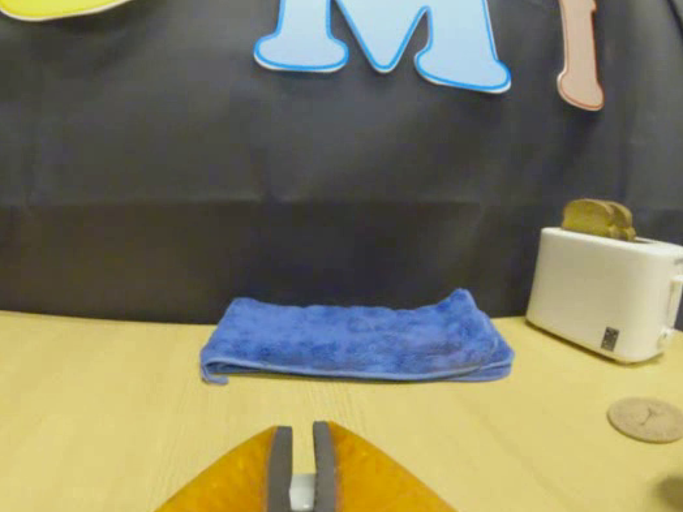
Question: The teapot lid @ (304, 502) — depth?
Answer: Looks like 86 millimetres.

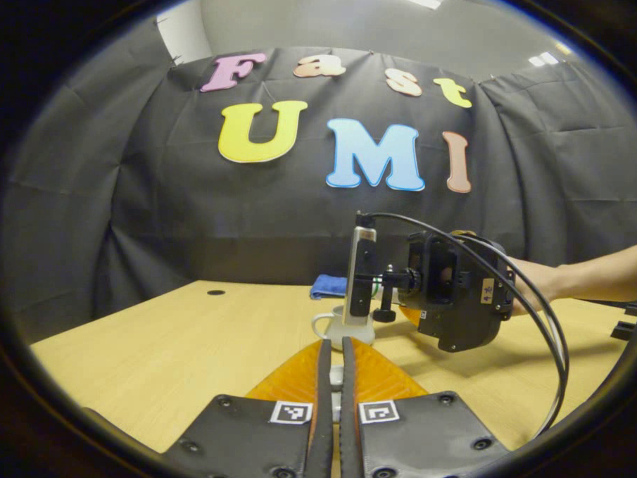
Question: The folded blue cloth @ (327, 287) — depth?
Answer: Looks like 672 millimetres.

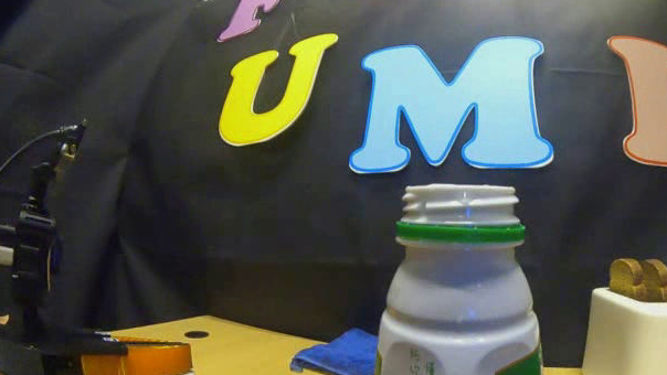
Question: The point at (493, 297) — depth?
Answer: Looks like 78 millimetres.

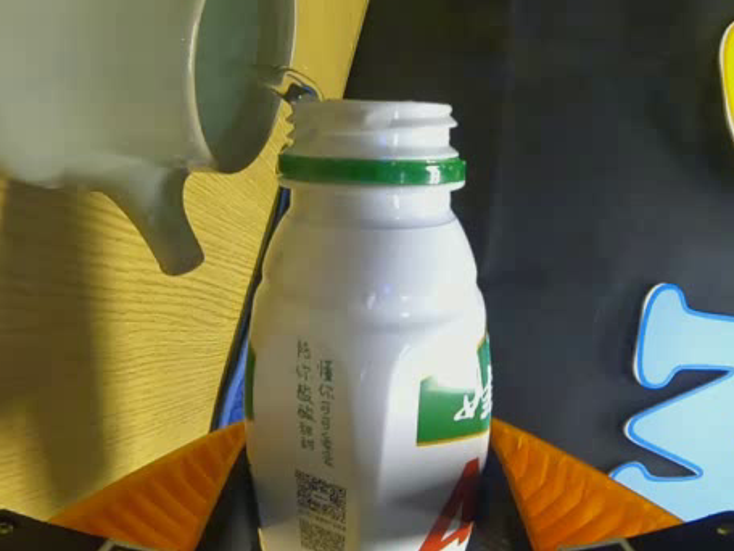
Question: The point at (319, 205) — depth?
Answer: Looks like 88 millimetres.

